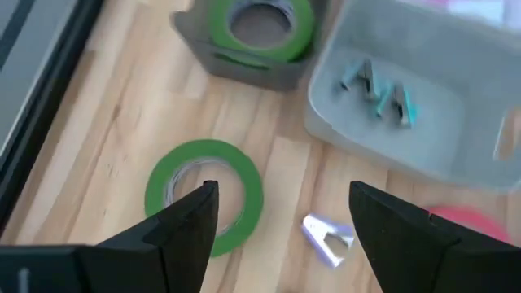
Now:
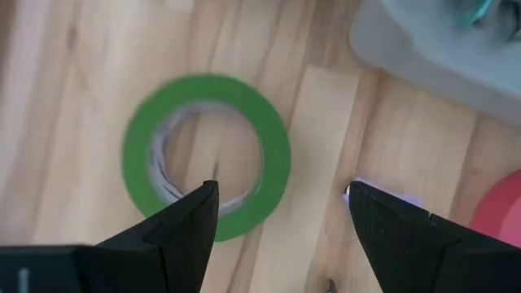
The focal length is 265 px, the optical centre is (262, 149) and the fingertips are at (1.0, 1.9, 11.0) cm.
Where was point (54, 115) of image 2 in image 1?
[95, 164]
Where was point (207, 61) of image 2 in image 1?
[209, 131]
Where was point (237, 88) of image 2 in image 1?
[228, 148]
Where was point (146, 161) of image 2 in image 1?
[163, 198]
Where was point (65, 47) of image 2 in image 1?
[110, 119]
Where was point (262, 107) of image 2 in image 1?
[245, 162]
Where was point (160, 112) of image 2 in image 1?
[175, 163]
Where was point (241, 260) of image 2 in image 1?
[226, 275]
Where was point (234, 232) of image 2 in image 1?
[222, 249]
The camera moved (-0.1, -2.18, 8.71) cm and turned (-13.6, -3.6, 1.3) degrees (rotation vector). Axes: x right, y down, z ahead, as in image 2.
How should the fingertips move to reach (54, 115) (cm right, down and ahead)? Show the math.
Match in image 1: (95, 164)
Lens distortion: small
Corrected for the turn = (95, 164) rotated by (13.6, 3.6, -1.3) degrees = (115, 105)
Shift in x = 115 - 54 = 61 px
Pixels from centre = 115 - 262 = -147 px
Depth = (focal length * move right - pixels from centre * move ahead) / shift = (265 * (-0.1) - (-147) * 8.71) / 61 = (-26.5 - (-1280.37)) / 61 = 1253.87 / 61 = 20.6 cm
Right of the camera ~ -16.4 cm
Down from the camera ~ -2.7 cm
Offset = (right, down, depth) - fingertips = (-16.4, -2.7, 20.6) - (1.0, 1.9, 11.0) = (-17.4, -4.6, 9.6) cm
If I closed now, would that point be between the fingertips? no
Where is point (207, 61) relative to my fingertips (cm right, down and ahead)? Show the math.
Match in image 1: (209, 131)
Lens distortion: small
Corrected for the turn = (209, 131) rotated by (13.6, 3.6, -1.3) degrees = (223, 67)
Shift in x = 223 - 207 = 16 px
Pixels from centre = 223 - 262 = -39 px
Depth = (focal length * move right - pixels from centre * move ahead) / shift = (265 * (-0.1) - (-39) * 8.71) / 16 = (-26.5 - (-339.69)) / 16 = 313.19 / 16 = 19.6 cm
Right of the camera = (x - centre x) * depth / focal length = (207 - 262) * 19.6 / 265 = -4.1 cm
Down from the camera = (y - centre y) * depth / focal length = (61 - 149) * 19.6 / 265 = -6.5 cm
Offset = (right, down, depth) - fingertips = (-4.1, -6.5, 19.6) - (1.0, 1.9, 11.0) = (-5.1, -8.4, 8.6) cm
If I closed now, would that point be between the fingertips? no
